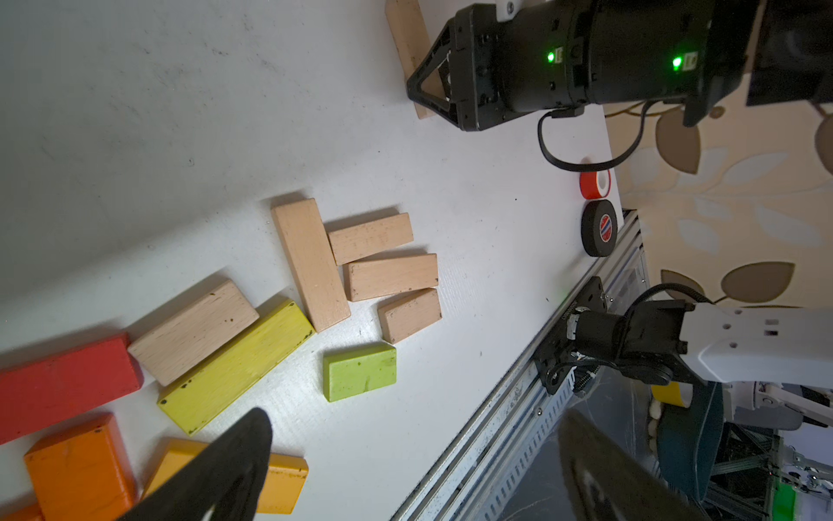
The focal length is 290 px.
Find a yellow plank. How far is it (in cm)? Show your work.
Pixel: (198, 397)
Endpoints: (222, 347), (250, 386)
Size in the image = √((250 - 222)² + (386 - 347)²) = 48 px
True size ≈ 3.0 cm
Depth = focal length · true size / size in the image = 290 · 3.0 / 48 = 18.1 cm
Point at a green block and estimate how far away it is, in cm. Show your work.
Pixel: (360, 371)
Endpoints: (324, 379), (396, 362)
Size in the image = √((396 - 324)² + (379 - 362)²) = 74 px
True size ≈ 6.0 cm
Depth = focal length · true size / size in the image = 290 · 6.0 / 74 = 23.5 cm
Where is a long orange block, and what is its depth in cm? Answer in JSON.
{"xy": [76, 462], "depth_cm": 14.6}
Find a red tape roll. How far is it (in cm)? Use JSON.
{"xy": [594, 181], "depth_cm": 43.9}
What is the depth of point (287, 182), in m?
0.212
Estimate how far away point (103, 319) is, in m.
0.159
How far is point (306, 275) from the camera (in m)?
0.209
